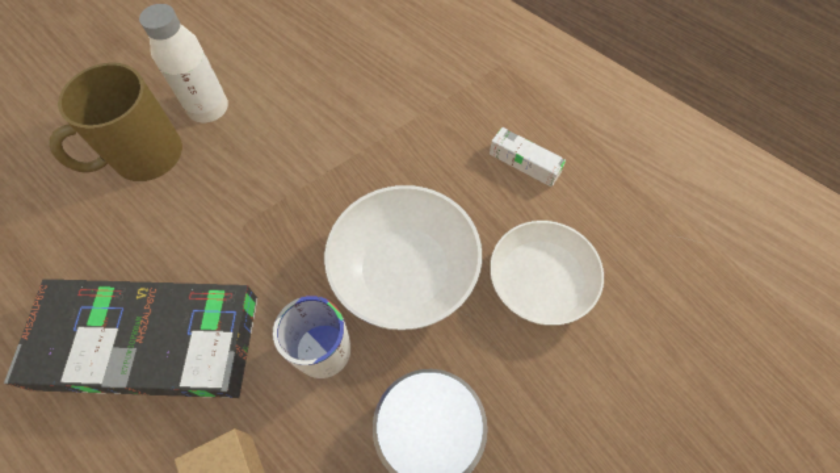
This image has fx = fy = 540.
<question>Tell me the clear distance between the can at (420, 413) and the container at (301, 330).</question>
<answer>approximately 0.04 m</answer>
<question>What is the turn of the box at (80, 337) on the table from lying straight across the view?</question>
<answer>approximately 2 degrees</answer>
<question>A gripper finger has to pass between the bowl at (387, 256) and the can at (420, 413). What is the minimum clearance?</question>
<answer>approximately 0.03 m</answer>
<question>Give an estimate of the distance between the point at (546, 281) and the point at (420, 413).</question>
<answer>approximately 0.16 m</answer>
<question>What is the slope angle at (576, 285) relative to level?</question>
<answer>approximately 1 degree</answer>
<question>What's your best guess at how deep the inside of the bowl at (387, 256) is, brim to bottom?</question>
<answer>approximately 0.03 m</answer>
